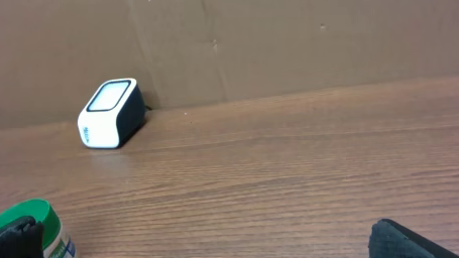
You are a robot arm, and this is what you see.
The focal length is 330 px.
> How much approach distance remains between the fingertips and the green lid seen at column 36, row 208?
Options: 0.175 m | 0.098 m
0.175 m
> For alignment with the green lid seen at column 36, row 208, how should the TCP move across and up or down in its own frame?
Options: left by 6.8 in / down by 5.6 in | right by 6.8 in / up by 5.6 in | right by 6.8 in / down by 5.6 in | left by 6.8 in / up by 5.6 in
left by 6.8 in / down by 5.6 in
